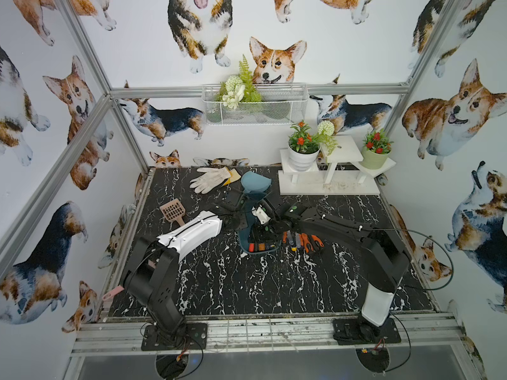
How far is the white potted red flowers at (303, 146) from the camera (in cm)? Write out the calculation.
Real span ≈ 20.3 cm
Endpoints: (303, 121), (303, 171)
Span in pixels = 171 - 121 = 50 px
Focal length ≈ 240 px
Distance = focal length * real span / span in pixels = 240 * 20.3 / 50 = 97.4 cm
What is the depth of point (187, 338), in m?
0.744
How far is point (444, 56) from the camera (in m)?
0.809
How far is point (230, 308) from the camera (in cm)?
81.0
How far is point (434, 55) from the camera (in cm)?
83.8
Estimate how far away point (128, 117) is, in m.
1.037
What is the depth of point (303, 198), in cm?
111.5
